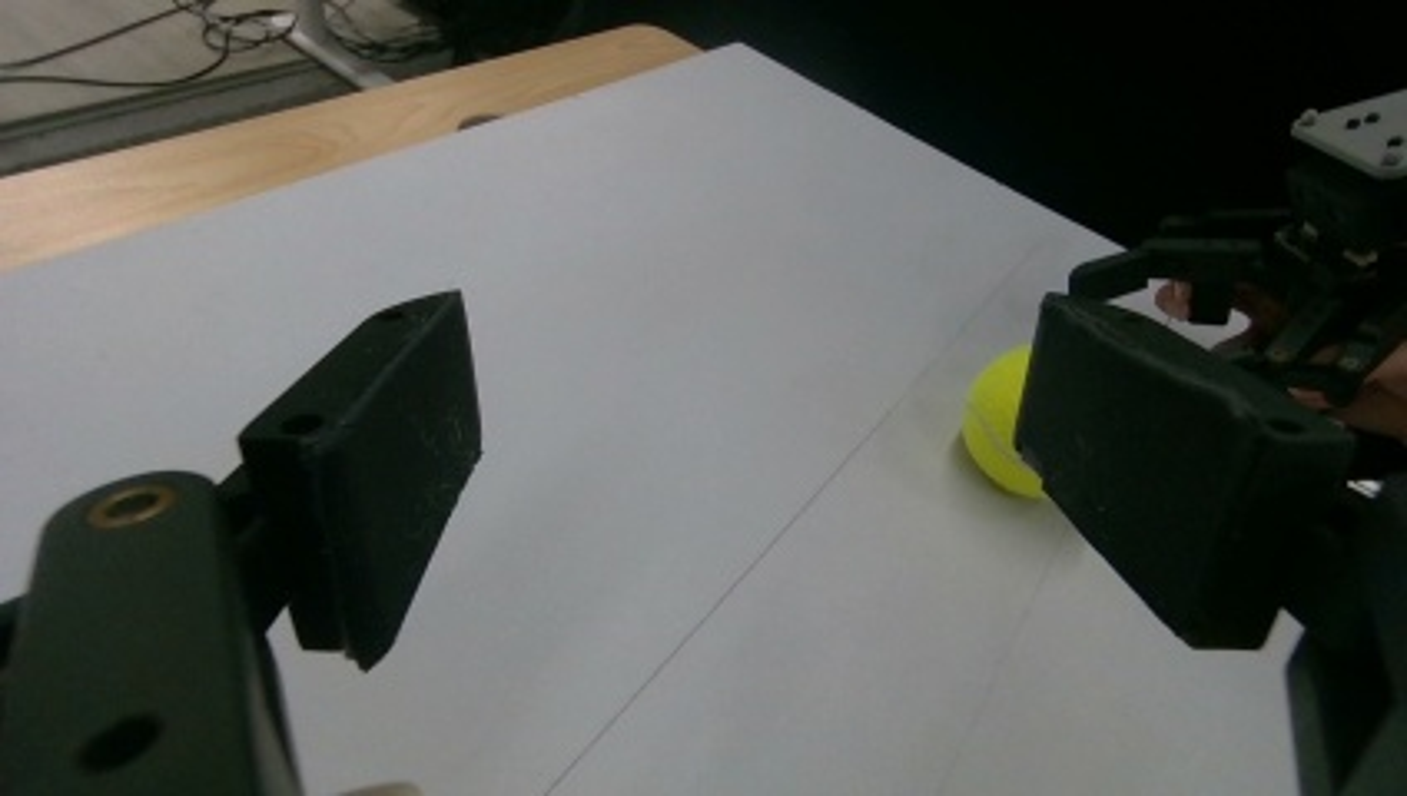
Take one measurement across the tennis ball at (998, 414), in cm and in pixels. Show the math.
True size ≈ 5.6 cm
Edge pixels: (994, 361), (1004, 490)
Apparent size = √((1004 − 994)² + (490 − 361)²) = 129 px
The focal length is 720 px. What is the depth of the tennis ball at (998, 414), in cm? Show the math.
Distance from the camera = focal length × true size ÷ apparent size = 720 × 5.6 ÷ 129 = 31.3 cm
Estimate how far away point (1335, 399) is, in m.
0.29
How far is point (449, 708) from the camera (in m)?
0.21
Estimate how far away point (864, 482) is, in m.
0.31
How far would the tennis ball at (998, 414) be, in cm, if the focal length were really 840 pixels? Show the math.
Distance from the camera = focal length × true size ÷ apparent size = 840 × 5.6 ÷ 129 = 36.5 cm
